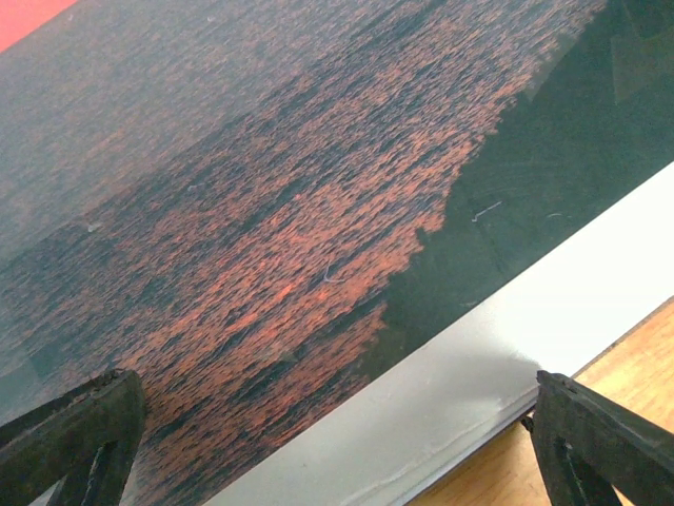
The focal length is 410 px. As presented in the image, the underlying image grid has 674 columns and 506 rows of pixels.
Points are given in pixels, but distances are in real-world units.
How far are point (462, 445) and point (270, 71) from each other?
0.409 ft

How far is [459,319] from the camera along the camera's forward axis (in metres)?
0.12

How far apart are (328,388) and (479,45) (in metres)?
0.12

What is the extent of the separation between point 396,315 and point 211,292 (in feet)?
0.19

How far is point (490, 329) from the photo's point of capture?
113mm

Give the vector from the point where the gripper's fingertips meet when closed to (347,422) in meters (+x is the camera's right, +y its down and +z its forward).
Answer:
(0.003, 0.012, 0.015)

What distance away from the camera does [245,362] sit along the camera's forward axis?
0.405 ft

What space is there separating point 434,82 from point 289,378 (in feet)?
0.34

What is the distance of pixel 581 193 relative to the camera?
4.74 inches

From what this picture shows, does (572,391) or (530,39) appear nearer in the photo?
(572,391)

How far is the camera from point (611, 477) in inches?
2.62

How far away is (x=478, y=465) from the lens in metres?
0.10

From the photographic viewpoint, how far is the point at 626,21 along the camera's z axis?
13.0 cm

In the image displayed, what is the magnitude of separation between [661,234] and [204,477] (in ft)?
0.47

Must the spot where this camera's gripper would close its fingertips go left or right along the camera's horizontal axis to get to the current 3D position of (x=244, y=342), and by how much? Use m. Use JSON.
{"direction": "left", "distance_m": 0.027}

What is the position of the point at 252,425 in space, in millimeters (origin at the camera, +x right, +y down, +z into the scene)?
(-24, 50, 119)

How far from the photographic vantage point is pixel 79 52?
0.449 feet

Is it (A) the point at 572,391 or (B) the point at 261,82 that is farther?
(B) the point at 261,82

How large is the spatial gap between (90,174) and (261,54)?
6.8cm

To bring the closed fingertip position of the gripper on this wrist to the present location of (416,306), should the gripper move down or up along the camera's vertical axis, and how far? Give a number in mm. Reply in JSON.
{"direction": "up", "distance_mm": 18}

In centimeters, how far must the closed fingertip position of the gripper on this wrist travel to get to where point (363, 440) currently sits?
2.2

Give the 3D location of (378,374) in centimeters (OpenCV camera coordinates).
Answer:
(1.3, 3.5, 11.7)

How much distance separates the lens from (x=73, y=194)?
0.13 m

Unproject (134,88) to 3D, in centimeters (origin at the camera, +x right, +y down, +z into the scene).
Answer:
(-6.6, -5.4, 13.5)

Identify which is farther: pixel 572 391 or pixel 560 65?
pixel 560 65
